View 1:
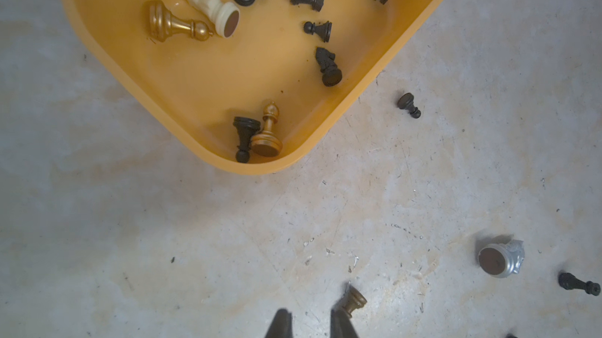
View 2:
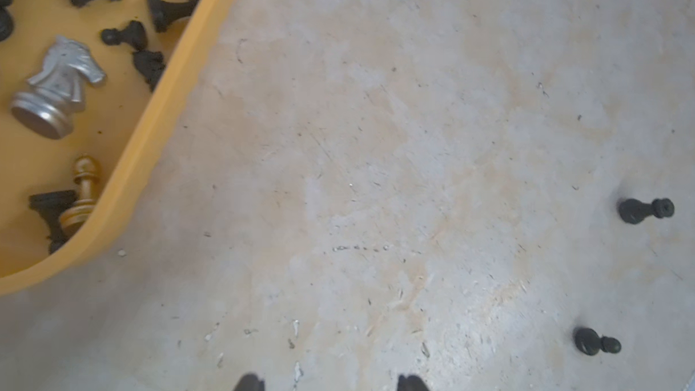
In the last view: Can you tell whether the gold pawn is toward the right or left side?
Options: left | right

left

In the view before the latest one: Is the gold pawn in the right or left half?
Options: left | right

left

